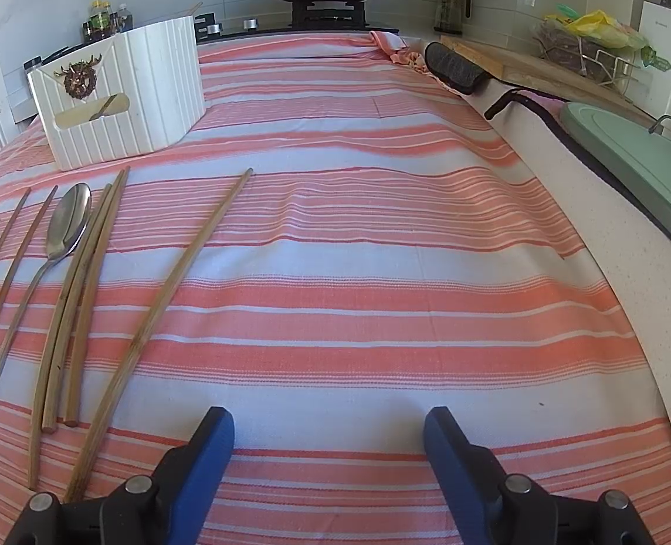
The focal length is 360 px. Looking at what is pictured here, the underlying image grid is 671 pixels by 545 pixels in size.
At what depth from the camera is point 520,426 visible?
10.9 cm

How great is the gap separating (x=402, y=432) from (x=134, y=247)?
17.7 centimetres

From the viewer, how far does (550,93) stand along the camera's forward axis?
264 mm

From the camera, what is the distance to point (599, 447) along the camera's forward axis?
96mm

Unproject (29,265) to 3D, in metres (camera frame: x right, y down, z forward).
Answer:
(-0.211, -0.013, 0.183)

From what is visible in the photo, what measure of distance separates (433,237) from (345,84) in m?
0.334

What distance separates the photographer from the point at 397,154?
0.871 feet

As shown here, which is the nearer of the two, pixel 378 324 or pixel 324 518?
pixel 324 518

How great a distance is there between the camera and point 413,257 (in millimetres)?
178

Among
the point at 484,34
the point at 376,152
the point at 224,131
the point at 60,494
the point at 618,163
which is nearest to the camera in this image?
the point at 60,494

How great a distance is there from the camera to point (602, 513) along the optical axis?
0.050 metres

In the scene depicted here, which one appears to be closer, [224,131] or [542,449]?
[542,449]

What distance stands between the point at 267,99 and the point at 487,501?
42.8 centimetres

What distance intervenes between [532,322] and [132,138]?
34.4 centimetres

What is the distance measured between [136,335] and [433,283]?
0.138 metres

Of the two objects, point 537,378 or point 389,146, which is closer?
point 537,378

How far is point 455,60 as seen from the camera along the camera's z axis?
38.7cm

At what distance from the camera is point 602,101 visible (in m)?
0.255

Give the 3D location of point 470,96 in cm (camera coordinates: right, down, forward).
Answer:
(15.2, -20.3, 35.4)

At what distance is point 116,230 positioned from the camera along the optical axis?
20.7cm

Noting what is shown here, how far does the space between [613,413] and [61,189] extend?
1.390 ft

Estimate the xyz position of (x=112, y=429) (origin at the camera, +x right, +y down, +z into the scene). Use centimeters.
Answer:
(-8.6, 5.8, 10.9)

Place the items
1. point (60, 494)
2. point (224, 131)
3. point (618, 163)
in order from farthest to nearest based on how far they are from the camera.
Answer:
point (224, 131)
point (618, 163)
point (60, 494)
